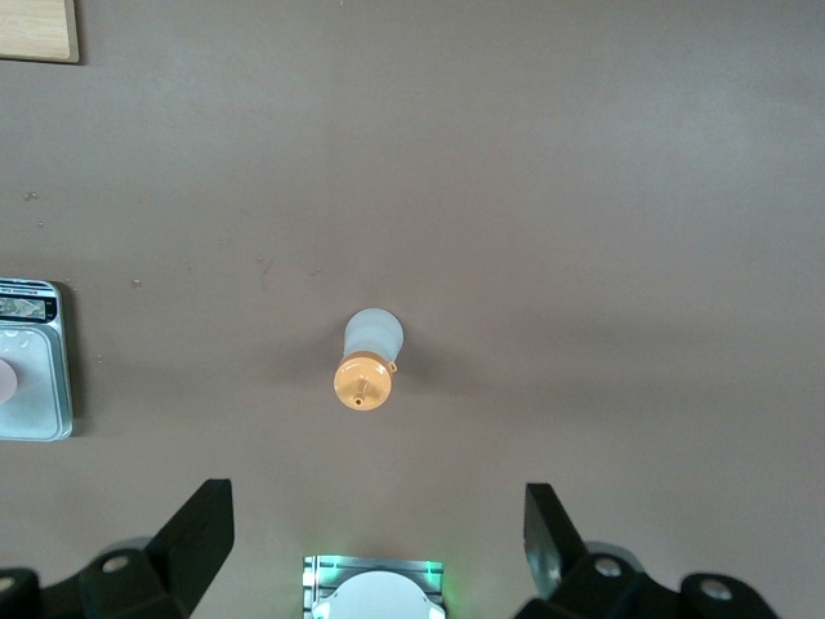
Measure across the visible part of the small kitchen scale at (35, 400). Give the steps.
True size ≈ 19.5 cm
Edge pixels: (36, 281), (36, 440)
Apparent size = 440 - 281 = 159 px
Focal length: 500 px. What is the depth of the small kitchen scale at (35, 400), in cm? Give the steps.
Depth = focal length · true size / apparent size = 500 · 19.5 / 159 = 61.3 cm
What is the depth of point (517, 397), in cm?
63.8
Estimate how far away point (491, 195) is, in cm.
57.5
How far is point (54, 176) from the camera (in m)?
0.563
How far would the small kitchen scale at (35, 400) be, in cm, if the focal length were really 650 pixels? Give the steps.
Depth = focal length · true size / apparent size = 650 · 19.5 / 159 = 79.7 cm
